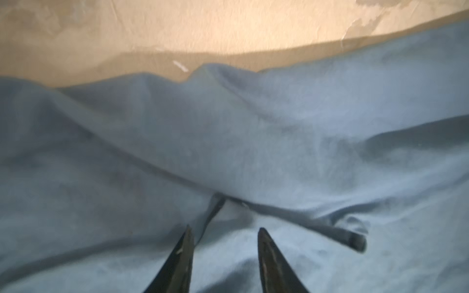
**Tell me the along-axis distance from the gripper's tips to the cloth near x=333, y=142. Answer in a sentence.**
The along-axis distance from the fingertips to the cloth near x=333, y=142 works out to 4.4 centimetres.

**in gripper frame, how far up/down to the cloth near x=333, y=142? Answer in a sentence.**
The up/down move of the end effector in its own frame that lines it up with the cloth near x=333, y=142 is 3.4 centimetres up.

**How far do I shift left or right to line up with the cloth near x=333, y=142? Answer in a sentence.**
For the fingers to line up with the cloth near x=333, y=142, the hand should shift 8.0 centimetres right.

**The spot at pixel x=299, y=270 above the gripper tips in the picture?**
No.

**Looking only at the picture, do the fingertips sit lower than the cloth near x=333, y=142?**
Yes.

